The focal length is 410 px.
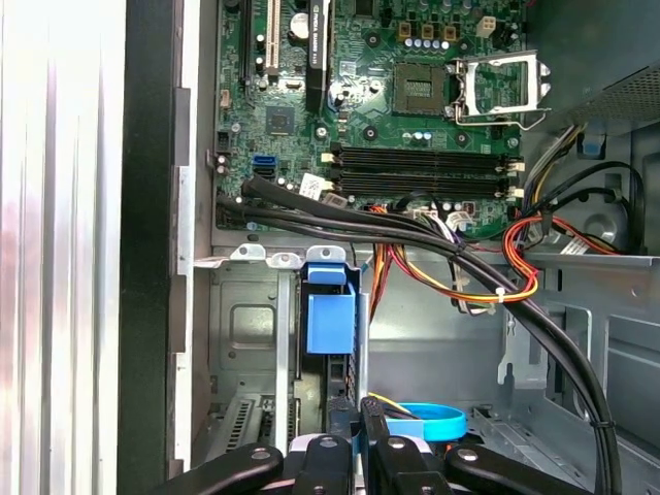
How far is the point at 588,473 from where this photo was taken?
0.826 ft

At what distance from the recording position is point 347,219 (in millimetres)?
255

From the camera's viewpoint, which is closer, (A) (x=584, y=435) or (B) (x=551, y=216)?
(A) (x=584, y=435)

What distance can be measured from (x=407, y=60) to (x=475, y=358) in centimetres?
25.7

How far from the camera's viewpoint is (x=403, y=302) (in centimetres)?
34.9

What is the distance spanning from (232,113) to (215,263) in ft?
0.58

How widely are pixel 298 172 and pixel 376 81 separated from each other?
3.82 inches

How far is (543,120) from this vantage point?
320mm

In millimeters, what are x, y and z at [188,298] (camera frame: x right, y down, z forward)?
(-59, 19, 169)

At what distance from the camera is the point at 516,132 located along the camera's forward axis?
336 millimetres

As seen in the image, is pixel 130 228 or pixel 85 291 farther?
pixel 85 291

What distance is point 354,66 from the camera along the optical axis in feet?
1.07

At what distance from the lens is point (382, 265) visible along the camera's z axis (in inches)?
10.64

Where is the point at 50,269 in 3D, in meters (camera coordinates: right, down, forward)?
(-0.223, 0.014, 0.321)

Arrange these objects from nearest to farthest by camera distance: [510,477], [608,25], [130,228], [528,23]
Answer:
[510,477] → [130,228] → [608,25] → [528,23]

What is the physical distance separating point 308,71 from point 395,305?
0.20 m

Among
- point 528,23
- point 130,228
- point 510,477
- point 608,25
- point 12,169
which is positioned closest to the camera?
point 510,477

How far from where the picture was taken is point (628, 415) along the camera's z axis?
0.27m

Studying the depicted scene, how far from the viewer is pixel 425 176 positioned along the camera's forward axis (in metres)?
0.32

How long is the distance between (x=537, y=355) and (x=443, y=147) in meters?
0.17

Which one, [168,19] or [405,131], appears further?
[405,131]

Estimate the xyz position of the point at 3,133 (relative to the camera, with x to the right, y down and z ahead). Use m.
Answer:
(-0.255, -0.092, 0.314)

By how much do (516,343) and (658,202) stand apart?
0.560ft
